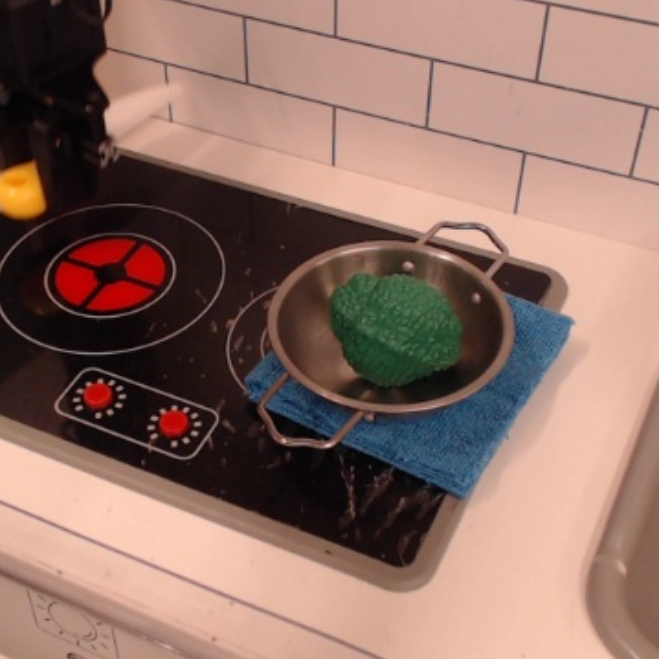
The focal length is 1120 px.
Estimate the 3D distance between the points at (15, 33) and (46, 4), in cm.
1.9
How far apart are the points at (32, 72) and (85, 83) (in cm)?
2.4
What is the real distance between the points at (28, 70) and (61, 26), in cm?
2.4
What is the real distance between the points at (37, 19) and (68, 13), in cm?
1.6
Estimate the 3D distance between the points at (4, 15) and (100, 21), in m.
0.047
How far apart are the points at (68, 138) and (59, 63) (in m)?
0.033
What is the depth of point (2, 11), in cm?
46.4
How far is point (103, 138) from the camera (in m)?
0.480
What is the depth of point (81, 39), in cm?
49.2
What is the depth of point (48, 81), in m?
0.482
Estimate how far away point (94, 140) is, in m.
0.479
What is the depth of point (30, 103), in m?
0.505
